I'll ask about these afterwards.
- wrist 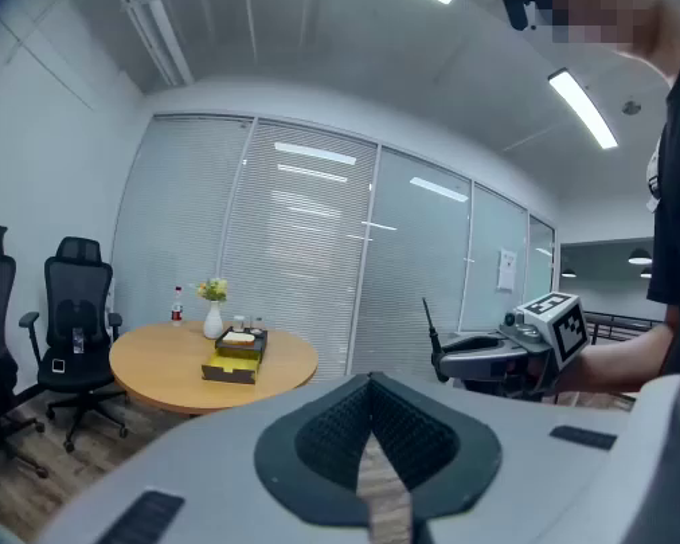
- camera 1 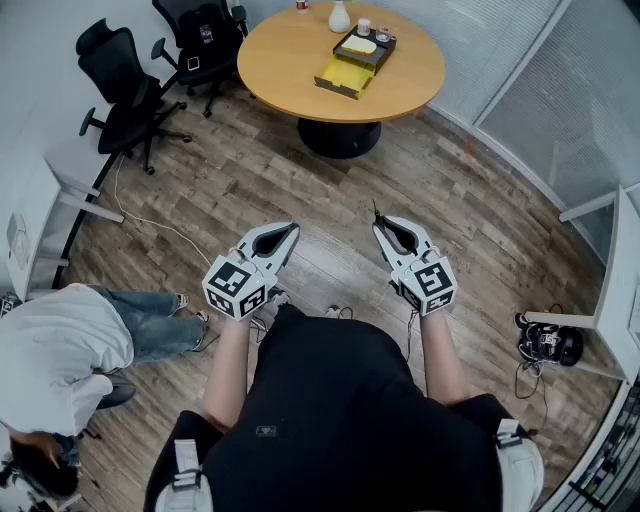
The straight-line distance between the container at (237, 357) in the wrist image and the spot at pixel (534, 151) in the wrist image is 12.7 ft.
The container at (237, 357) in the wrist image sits 2.7 ft from the camera.
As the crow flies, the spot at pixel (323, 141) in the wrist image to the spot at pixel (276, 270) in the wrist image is 3.8 ft.
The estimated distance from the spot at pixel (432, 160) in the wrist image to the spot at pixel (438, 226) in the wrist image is 2.2 ft.
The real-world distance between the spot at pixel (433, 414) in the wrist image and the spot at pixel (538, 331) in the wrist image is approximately 0.8 ft.
